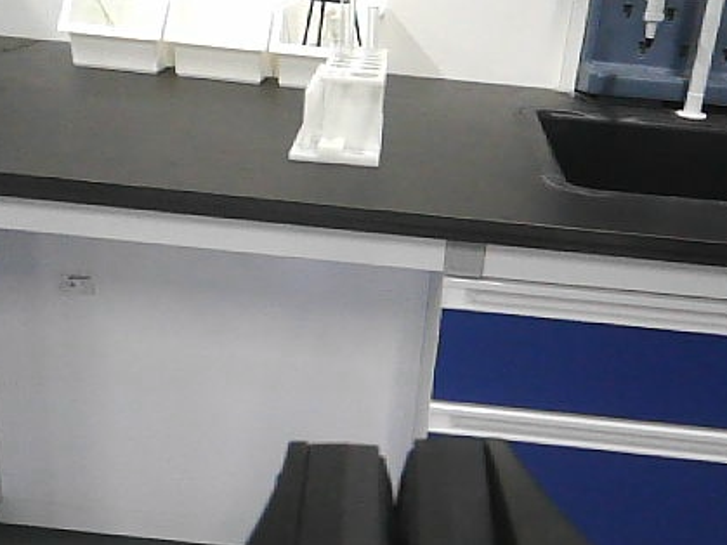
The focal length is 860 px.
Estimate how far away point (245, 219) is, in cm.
83.1
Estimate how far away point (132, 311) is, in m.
1.270
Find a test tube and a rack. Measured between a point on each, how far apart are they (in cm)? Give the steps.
Test tube: at (349, 16), depth ≈ 136.8 cm
Rack: at (342, 113), depth ≈ 95.6 cm
Gap in the image plane ≈ 23.0 cm
Depth gap = 136.8 − 95.6 = 41.2 cm
Straight-line distance = √(gap in the image plane² + depth gap²) = √(23.0² + 41.2²) = 47.2 cm
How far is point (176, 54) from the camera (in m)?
1.315
